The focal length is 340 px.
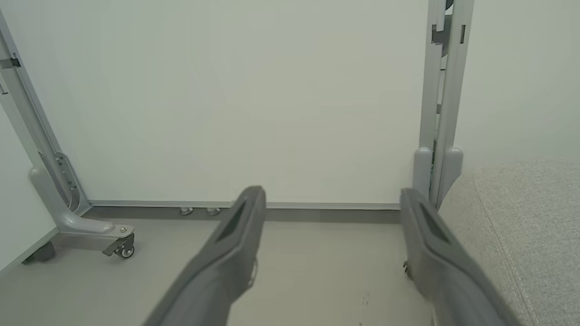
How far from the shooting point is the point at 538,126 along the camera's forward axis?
68.4 centimetres

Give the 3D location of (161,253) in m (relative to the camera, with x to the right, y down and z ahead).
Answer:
(-0.338, 0.242, 0.921)

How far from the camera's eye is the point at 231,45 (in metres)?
0.751

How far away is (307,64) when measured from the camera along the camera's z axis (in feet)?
2.417

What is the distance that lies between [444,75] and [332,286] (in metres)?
0.514

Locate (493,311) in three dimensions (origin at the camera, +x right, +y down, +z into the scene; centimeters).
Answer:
(4.0, 2.9, 6.3)

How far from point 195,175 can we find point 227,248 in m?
0.878

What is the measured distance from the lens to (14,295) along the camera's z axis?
0.854 m

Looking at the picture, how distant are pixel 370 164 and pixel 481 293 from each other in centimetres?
76.2

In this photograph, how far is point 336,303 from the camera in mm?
694

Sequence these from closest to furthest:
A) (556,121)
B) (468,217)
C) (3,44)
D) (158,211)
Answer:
(468,217) < (556,121) < (3,44) < (158,211)

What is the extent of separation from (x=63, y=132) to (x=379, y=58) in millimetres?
846

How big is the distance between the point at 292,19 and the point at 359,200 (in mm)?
460

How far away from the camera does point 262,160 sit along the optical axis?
86.7 cm

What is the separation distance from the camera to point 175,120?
0.867 m

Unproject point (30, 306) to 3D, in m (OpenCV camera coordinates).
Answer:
(-0.605, 0.336, 0.817)

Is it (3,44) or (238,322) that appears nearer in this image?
(238,322)

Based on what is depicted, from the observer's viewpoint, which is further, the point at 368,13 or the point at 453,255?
the point at 368,13

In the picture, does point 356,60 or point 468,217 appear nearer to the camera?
point 468,217

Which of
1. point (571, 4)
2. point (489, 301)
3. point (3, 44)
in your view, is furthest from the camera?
point (3, 44)

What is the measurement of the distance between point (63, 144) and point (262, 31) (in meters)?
0.656

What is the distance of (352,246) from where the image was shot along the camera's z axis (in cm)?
83.9

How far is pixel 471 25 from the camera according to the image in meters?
0.633
